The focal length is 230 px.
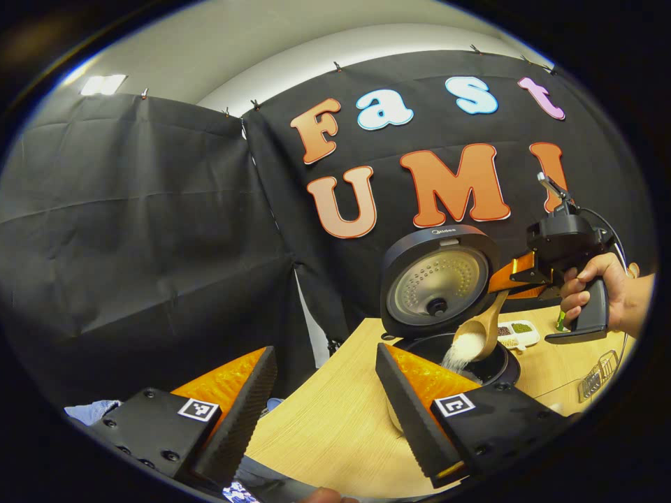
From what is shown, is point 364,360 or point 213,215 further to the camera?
point 213,215

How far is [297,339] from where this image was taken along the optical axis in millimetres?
1074

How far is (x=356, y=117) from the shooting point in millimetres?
752

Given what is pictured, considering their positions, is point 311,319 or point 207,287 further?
point 311,319

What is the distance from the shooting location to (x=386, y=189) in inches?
30.22

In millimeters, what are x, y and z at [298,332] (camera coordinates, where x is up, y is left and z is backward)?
(-486, 187, -1090)

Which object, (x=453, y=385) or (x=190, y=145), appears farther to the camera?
(x=190, y=145)

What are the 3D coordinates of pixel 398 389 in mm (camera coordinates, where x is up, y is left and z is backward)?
(-79, -34, -91)

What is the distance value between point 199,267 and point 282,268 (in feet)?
1.44

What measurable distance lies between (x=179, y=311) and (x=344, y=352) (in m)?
0.53

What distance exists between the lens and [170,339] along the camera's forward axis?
1.577 feet

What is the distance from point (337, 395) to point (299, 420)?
0.384 ft

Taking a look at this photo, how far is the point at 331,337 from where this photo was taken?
1.21 meters

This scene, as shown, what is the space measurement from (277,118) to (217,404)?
1.23 meters

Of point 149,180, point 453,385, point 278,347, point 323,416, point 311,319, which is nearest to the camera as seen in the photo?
point 453,385

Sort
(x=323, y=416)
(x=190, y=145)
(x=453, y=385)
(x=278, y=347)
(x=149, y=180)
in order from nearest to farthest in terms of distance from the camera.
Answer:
(x=453, y=385) → (x=323, y=416) → (x=149, y=180) → (x=190, y=145) → (x=278, y=347)

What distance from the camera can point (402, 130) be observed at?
678 millimetres

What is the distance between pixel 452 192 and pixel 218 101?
1652 mm

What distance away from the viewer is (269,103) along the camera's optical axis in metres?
0.93

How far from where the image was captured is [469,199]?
0.62 meters

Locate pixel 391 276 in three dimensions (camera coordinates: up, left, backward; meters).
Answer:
(-0.047, -0.091, -0.353)

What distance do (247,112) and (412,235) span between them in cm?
125.3

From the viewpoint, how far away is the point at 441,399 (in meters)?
0.07
